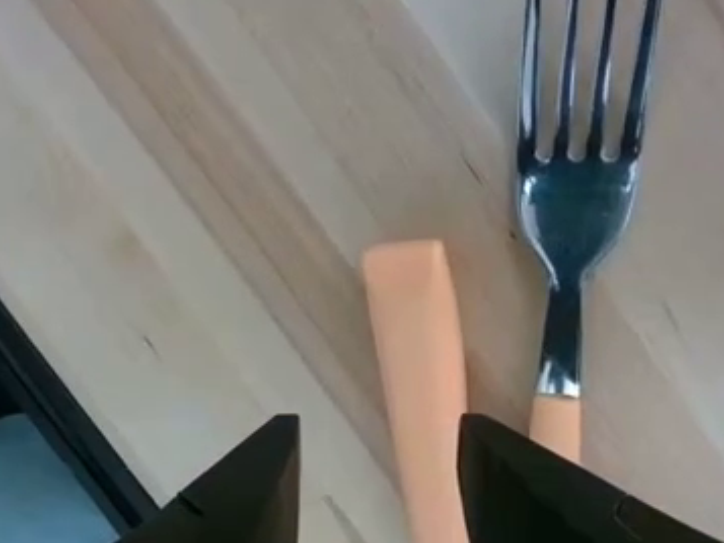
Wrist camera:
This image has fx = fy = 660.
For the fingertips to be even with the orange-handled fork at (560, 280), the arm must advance 4.0 centimetres.
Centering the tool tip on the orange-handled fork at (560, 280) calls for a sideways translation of 3.8 centimetres right.
